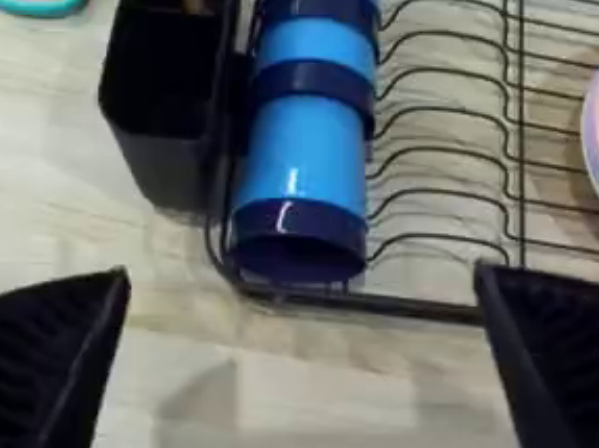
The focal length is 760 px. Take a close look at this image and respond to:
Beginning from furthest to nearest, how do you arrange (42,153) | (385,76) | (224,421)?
(385,76), (42,153), (224,421)

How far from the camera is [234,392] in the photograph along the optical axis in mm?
437

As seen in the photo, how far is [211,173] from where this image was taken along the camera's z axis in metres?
0.398

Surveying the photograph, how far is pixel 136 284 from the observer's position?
45.0cm

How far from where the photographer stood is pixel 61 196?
0.462m

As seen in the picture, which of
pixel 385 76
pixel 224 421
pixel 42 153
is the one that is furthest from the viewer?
pixel 385 76

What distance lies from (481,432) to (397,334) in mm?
73

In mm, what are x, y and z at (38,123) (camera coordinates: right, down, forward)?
(-163, -63, 475)

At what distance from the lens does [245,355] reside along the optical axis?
0.445m

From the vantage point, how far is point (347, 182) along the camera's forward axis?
395mm

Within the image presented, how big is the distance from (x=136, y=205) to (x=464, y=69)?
242 mm

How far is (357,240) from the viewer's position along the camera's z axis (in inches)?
15.38

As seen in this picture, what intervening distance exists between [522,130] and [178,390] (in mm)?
284

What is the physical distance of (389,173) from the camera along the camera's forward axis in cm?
49.6

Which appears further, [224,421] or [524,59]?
[524,59]

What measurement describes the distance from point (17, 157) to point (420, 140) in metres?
0.257

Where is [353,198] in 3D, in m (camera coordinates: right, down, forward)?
(0.028, -0.013, 0.393)

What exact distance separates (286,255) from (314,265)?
1.7cm

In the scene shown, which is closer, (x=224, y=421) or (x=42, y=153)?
(x=224, y=421)

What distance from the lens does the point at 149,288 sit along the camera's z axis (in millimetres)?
450

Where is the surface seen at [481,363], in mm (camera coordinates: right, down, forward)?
(109, 84, 461)

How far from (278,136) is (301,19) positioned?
70mm

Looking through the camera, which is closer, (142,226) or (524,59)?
(142,226)
